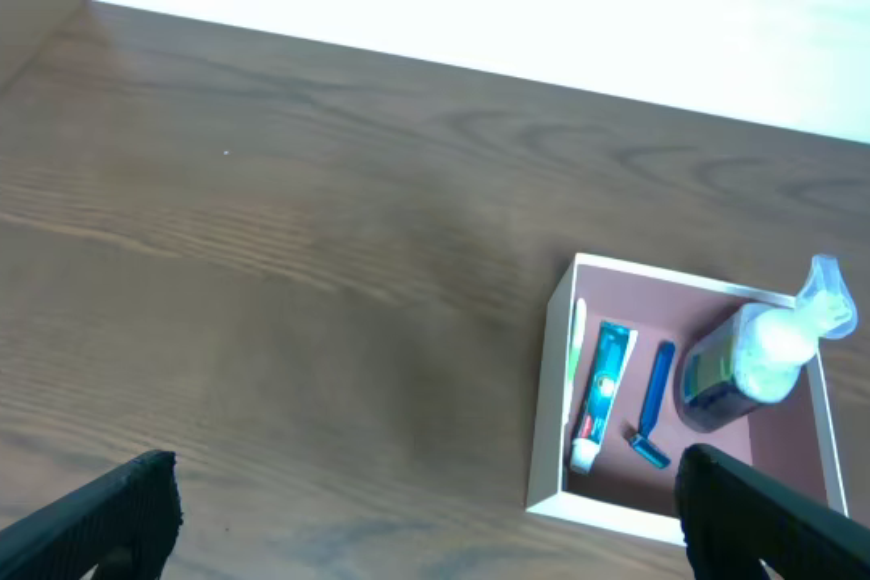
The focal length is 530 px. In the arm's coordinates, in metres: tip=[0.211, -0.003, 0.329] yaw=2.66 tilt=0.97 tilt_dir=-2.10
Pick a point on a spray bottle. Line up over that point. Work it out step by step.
Spray bottle: at (745, 361)
Where the gripper would land: (379, 558)
Error right in the picture ≈ 0.251 m
Error up in the picture ≈ 0.123 m
Picture right, in the arm's axes = (cos(yaw), sin(yaw)) = (cos(2.66), sin(2.66)) = (-0.886, 0.463)
Picture up, in the arm's axes = (-sin(yaw), cos(yaw)) = (-0.463, -0.886)
Move = error right × picture right + error up × picture up = 0.251 × (-0.886, 0.463) + 0.123 × (-0.463, -0.886) = (-0.279, 0.007) m
Target = tip + move = (0.211, -0.003) + (-0.279, 0.007) = (-0.068, 0.004) m
Length of the move = √((-0.279)² + 0.007²) = 0.279 m
Already lined up (within 0.02 m)? 0.279 ≥ 0.02, so no
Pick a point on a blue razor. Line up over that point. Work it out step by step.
Blue razor: at (642, 443)
Where the gripper would land: (379, 558)
Error right in the picture ≈ 0.213 m
Error up in the picture ≈ 0.087 m
Picture right, in the arm's axes = (cos(yaw), sin(yaw)) = (cos(2.66), sin(2.66)) = (-0.886, 0.463)
Picture up, in the arm's axes = (-sin(yaw), cos(yaw)) = (-0.463, -0.886)
Move = error right × picture right + error up × picture up = 0.213 × (-0.886, 0.463) + 0.087 × (-0.463, -0.886) = (-0.229, 0.022) m
Target = tip + move = (0.211, -0.003) + (-0.229, 0.022) = (-0.018, 0.019) m
Length of the move = √((-0.229)² + 0.022²) = 0.230 m
Already lined up (within 0.02 m)? 0.230 ≥ 0.02, so no
